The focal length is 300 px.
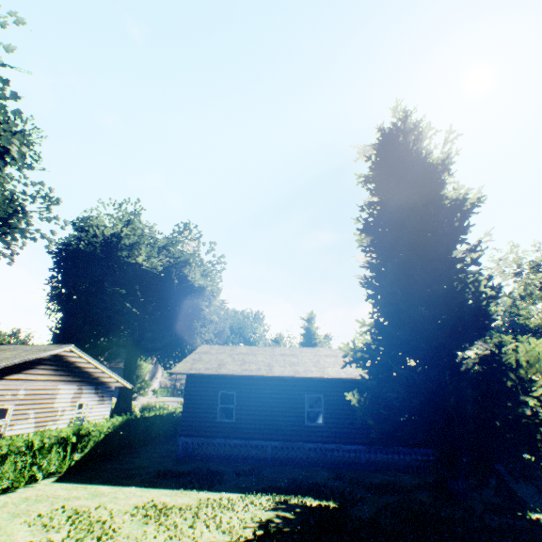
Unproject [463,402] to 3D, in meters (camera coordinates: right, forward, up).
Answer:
(7.02, 11.23, -4.81)

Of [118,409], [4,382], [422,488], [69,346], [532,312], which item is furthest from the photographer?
[532,312]

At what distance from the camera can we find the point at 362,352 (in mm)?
14824

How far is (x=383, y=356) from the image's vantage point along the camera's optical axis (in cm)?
1434

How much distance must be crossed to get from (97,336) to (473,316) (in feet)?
122

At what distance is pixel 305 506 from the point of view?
35.0 feet

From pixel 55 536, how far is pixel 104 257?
77.8 feet

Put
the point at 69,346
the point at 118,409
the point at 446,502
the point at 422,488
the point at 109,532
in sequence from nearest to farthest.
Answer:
1. the point at 109,532
2. the point at 446,502
3. the point at 422,488
4. the point at 69,346
5. the point at 118,409

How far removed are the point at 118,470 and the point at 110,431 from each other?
2.70 meters

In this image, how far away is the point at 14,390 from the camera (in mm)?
14852

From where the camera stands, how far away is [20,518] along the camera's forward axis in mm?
8973

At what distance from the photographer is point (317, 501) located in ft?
37.3

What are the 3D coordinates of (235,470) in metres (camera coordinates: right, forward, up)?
(-1.75, 14.83, -9.80)

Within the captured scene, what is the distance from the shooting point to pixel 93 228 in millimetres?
32077

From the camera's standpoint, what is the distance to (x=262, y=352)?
70.9 feet

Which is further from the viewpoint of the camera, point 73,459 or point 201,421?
point 201,421

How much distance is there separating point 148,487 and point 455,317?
580 inches

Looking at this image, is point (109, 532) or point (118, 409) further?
point (118, 409)

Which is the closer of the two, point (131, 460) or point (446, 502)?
point (446, 502)

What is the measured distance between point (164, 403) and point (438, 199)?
124 feet

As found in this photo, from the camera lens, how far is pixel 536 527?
9.95m

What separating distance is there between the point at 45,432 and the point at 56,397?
471 centimetres

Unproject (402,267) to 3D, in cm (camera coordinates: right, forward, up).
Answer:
(610, 1420, 15)
